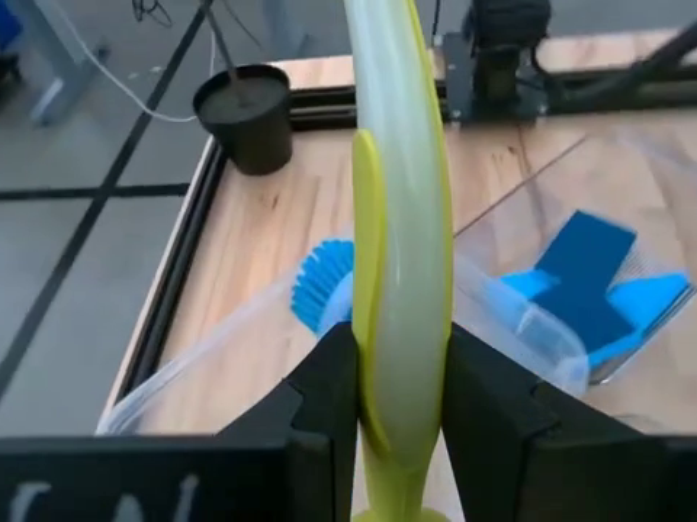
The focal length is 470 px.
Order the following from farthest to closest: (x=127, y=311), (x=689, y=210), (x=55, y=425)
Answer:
(x=127, y=311), (x=55, y=425), (x=689, y=210)

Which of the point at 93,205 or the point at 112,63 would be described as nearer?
the point at 93,205

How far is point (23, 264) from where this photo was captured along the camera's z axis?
1.793m

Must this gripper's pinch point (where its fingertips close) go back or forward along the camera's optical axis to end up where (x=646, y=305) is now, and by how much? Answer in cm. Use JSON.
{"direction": "forward", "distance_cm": 26.1}

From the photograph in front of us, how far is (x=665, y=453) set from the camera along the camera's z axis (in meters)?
0.035

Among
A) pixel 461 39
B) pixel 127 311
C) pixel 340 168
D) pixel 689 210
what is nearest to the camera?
pixel 689 210

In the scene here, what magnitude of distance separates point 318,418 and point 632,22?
111.48 inches

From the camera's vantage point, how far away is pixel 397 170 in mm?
87

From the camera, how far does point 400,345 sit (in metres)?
0.088

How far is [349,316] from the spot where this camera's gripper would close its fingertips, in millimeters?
190

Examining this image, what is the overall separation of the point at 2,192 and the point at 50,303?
2.606 ft

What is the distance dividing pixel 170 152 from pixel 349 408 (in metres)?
2.236

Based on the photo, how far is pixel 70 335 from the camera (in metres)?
1.560

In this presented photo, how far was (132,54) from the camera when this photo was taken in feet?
8.869

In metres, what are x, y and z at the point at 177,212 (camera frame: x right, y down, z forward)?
(-0.669, -0.191, 1.857)

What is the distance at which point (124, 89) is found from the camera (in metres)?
2.470

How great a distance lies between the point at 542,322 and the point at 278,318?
0.277 m

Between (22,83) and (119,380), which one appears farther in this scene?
(22,83)

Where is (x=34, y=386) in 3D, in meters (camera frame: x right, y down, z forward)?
(-0.974, 0.389, 1.457)

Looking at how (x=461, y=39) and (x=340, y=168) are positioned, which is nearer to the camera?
(x=340, y=168)

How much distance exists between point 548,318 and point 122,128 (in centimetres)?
242.8

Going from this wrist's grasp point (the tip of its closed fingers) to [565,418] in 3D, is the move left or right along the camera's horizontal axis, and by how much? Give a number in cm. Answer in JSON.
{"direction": "right", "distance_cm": 1.7}

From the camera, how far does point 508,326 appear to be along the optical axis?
0.304 meters

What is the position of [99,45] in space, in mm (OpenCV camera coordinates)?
(-1478, -1281, 2805)

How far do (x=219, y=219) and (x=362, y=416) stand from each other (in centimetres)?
51.8

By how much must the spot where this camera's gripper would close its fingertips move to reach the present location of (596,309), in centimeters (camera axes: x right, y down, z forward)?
(17.8, 1.7, 24.5)

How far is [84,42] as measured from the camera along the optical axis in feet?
8.907
